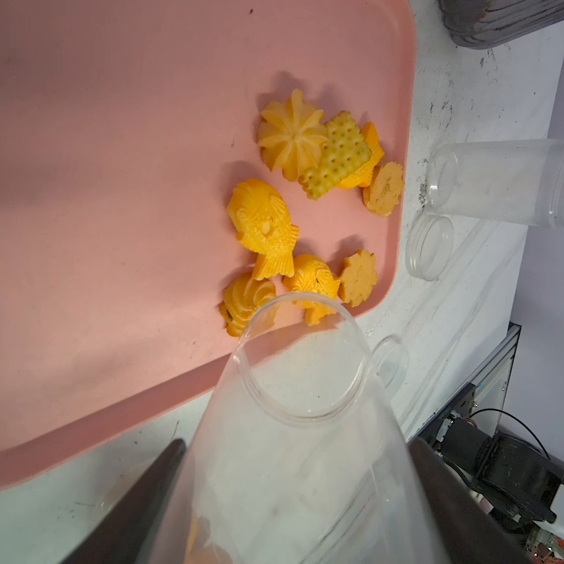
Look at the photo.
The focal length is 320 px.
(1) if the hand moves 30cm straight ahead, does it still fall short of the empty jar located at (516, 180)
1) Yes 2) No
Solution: 2)
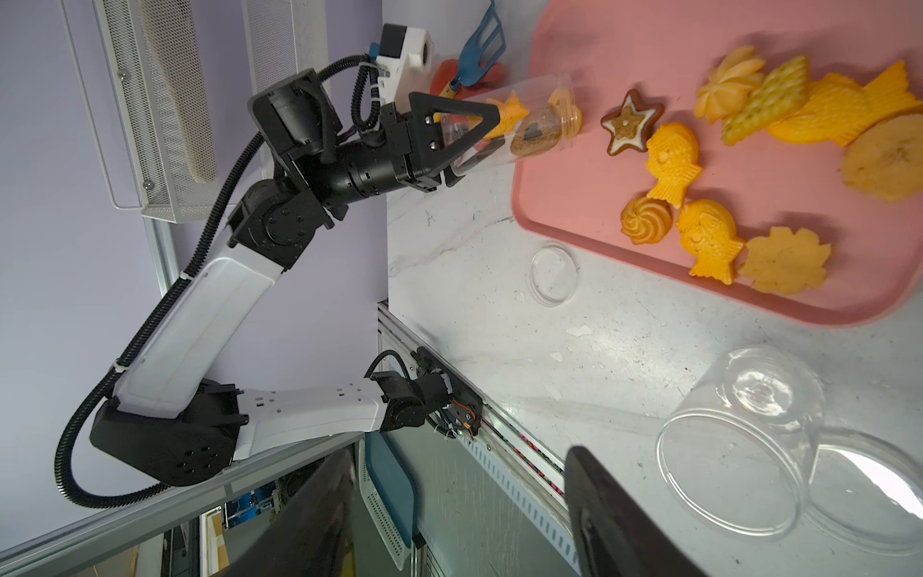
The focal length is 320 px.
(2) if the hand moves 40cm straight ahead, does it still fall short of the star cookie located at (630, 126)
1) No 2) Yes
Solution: 1)
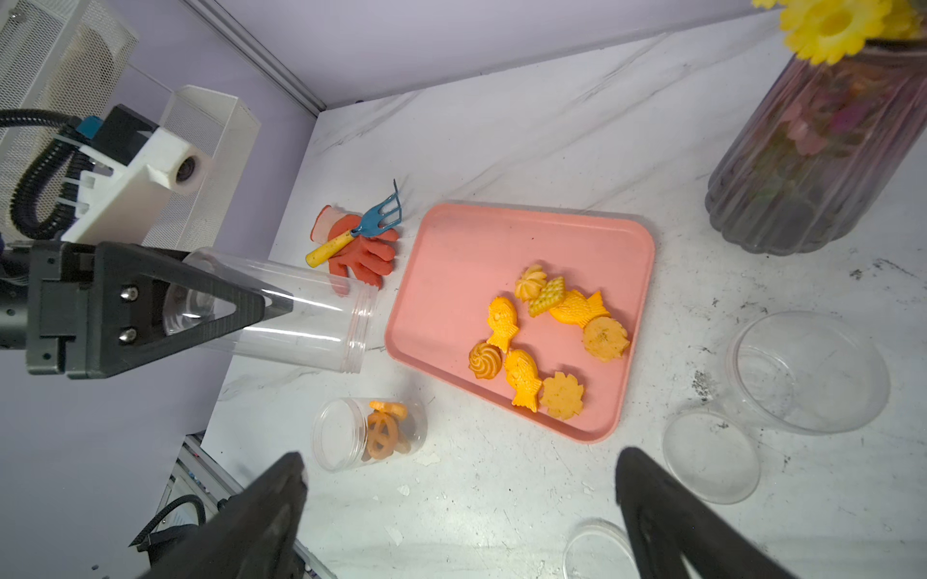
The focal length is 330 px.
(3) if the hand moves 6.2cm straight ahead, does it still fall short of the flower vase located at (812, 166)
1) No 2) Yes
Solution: 2)
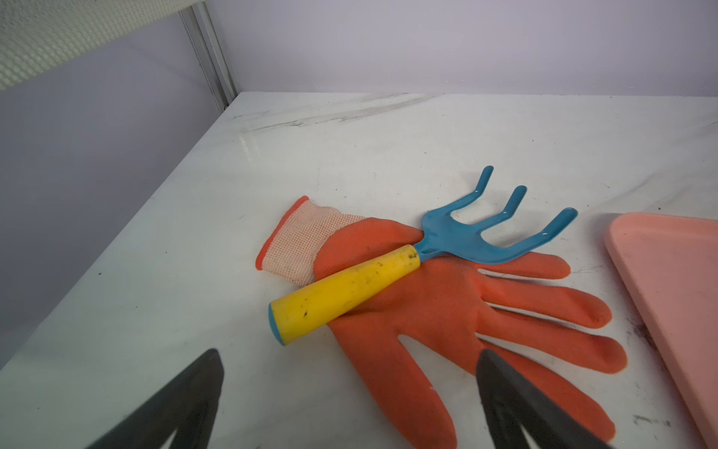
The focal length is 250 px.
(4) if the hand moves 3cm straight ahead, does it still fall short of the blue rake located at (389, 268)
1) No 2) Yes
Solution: 2)
